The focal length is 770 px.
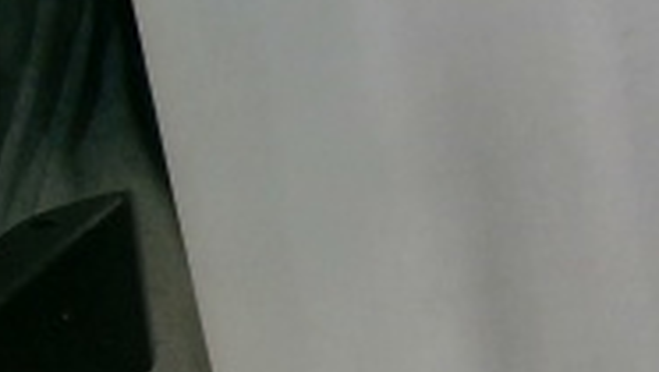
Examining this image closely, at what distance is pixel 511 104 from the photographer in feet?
0.691

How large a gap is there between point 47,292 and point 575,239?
0.159 metres

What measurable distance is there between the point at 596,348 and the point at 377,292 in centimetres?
6.4

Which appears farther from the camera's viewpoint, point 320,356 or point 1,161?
point 1,161

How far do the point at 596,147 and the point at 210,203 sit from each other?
0.111 meters

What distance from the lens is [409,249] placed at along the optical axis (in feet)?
0.716

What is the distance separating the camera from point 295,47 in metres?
0.224

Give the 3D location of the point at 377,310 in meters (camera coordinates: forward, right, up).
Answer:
(0.221, 0.014, -0.035)

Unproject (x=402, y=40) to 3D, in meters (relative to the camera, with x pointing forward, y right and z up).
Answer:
(0.217, 0.021, 0.041)

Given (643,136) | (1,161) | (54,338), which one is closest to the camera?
(54,338)

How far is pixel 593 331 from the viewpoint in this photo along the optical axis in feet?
0.680

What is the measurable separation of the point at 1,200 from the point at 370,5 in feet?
0.674

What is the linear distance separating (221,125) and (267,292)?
5.0 centimetres

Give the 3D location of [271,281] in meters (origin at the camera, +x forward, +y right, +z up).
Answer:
(0.227, -0.016, -0.027)

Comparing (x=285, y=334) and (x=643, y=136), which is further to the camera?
(x=285, y=334)

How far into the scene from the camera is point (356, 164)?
221 mm

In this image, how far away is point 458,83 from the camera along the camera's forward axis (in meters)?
0.214

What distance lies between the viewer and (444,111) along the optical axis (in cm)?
21.5

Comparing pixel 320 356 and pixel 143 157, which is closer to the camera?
pixel 320 356

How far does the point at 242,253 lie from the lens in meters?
0.229

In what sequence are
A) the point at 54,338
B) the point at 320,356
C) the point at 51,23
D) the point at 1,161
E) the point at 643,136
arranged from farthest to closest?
the point at 51,23
the point at 1,161
the point at 320,356
the point at 643,136
the point at 54,338

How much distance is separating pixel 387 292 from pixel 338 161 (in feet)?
0.131

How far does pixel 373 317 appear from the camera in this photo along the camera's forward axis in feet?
0.724
